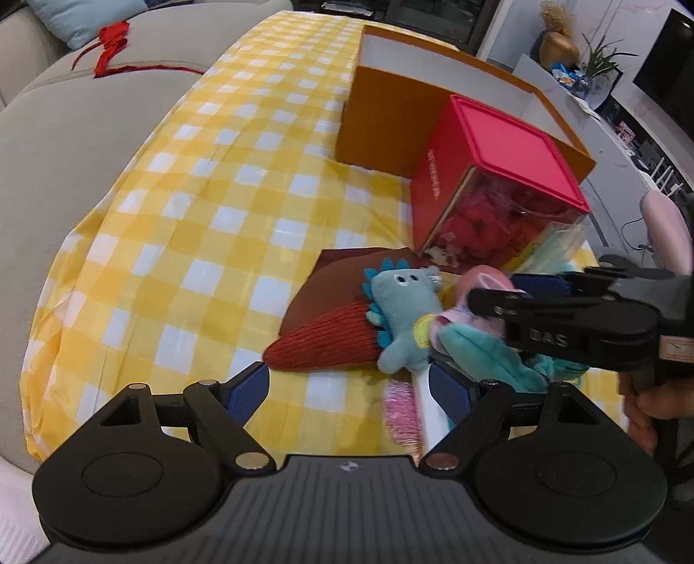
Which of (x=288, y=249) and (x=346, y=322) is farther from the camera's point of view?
(x=288, y=249)

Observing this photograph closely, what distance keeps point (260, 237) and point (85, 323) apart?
16.5 cm

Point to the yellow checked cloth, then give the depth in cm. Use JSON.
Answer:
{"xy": [174, 243], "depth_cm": 24.4}

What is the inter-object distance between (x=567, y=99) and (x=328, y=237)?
2.245m

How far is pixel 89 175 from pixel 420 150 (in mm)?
381

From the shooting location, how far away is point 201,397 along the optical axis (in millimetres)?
87

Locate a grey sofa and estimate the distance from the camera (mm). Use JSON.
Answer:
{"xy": [87, 143], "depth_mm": 293}

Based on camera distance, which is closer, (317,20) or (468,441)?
(468,441)

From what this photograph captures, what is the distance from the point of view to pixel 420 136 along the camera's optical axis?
0.973 feet

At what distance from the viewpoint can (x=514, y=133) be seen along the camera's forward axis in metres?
0.243

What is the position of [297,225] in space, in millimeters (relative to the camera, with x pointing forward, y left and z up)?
(282, 45, 57)

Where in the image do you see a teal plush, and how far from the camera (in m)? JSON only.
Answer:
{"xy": [486, 352], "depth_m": 0.181}

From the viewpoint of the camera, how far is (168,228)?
24.9 centimetres

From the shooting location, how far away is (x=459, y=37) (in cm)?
211.8

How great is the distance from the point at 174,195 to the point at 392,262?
21.4 centimetres

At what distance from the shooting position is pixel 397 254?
0.896 ft

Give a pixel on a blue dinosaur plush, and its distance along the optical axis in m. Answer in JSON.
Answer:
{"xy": [401, 313], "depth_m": 0.217}

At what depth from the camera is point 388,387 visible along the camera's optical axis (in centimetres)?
22.3

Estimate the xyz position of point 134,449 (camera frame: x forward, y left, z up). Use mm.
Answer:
(54, 48, -36)

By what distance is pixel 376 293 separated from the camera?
22.6cm

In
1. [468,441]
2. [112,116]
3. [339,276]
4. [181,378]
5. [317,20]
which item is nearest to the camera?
[468,441]
